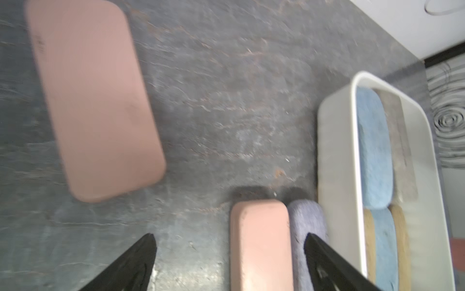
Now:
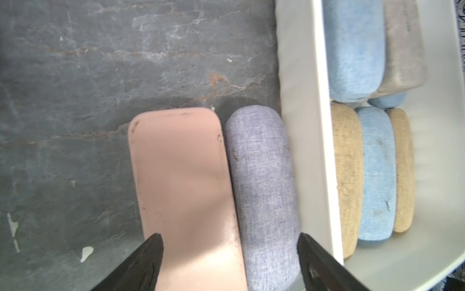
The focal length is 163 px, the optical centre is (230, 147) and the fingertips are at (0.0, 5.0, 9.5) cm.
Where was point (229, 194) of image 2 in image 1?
[291, 267]
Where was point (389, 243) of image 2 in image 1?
out of view
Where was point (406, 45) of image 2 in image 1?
[405, 175]
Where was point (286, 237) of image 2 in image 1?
out of view
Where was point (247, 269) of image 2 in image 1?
out of view
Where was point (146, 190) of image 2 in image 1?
[246, 261]
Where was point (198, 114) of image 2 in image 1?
[277, 207]
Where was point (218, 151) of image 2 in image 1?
[287, 234]
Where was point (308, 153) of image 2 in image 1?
[345, 245]
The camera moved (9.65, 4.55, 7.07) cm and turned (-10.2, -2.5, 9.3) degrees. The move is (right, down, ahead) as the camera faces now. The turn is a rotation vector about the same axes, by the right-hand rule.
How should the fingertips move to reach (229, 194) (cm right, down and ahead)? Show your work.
Same point in image 1: (291, 267)
Lens distortion: small
Without the rotation = (291, 267) rotated by (10.2, 2.5, -9.3) degrees = (308, 218)
Parallax in x = 308 − 229 = 79 px
Pixels from centre = 308 − 230 = 78 px
Depth = (focal length × move right − pixels from centre × move ahead) ÷ parallax = (163 × 9.65 − 78 × 7.07) ÷ 79 = (1572.95 − 551.46) ÷ 79 = 1021.49 ÷ 79 = 12.9 cm
Right of the camera ≈ -0.1 cm
Down from the camera ≈ 3.5 cm
From the fingertips = (right, down, depth) − fingertips = (-0.1, 3.5, 12.9) − (0.0, 5.0, 9.5) = (-0.1, -1.5, 3.4) cm
Between the fingers? no
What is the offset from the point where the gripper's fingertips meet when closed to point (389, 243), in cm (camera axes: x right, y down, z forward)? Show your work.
Same point in image 1: out of view, so can't triangulate
Depth ≈ 20.1 cm
Right of the camera ≈ 19.7 cm
Down from the camera ≈ 11.1 cm
From the fingertips = (right, down, depth) − fingertips = (19.7, 11.1, 20.1) − (0.0, 5.0, 9.5) = (19.7, 6.1, 10.6) cm
Between the fingers? no
